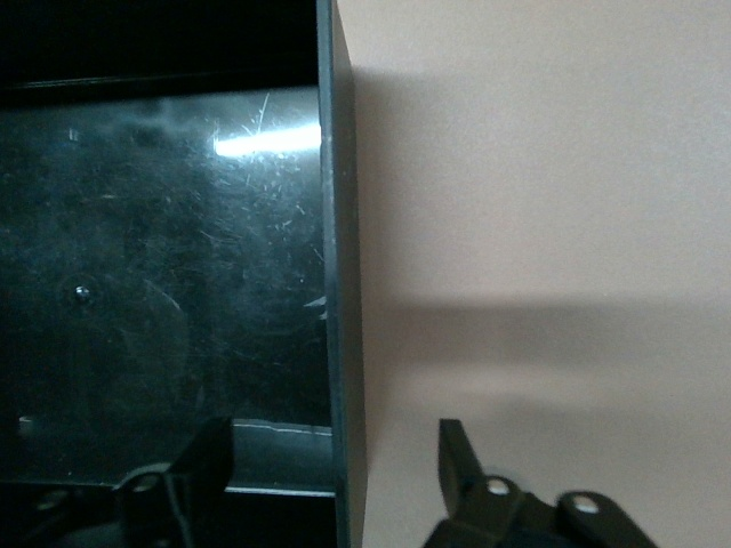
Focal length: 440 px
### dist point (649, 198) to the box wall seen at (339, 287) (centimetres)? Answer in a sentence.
The estimated distance from the box wall seen at (339, 287) to point (649, 198) is 15.8 cm.

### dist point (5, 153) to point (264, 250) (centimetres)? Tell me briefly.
The estimated distance from point (264, 250) to point (5, 153) is 15.4 cm.

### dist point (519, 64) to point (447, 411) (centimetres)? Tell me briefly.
The estimated distance from point (447, 411) to point (519, 64) is 16.8 cm.

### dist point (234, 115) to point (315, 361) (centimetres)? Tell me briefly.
The estimated distance from point (315, 361) to point (234, 115) is 13.1 cm.

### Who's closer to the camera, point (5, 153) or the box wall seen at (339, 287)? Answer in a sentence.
Out of point (5, 153) and the box wall seen at (339, 287), closest to the camera is the box wall seen at (339, 287).

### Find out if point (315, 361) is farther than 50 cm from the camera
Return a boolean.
False

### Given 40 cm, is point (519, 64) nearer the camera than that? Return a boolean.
True

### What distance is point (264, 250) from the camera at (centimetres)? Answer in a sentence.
The estimated depth of point (264, 250) from the camera is 22.6 cm.

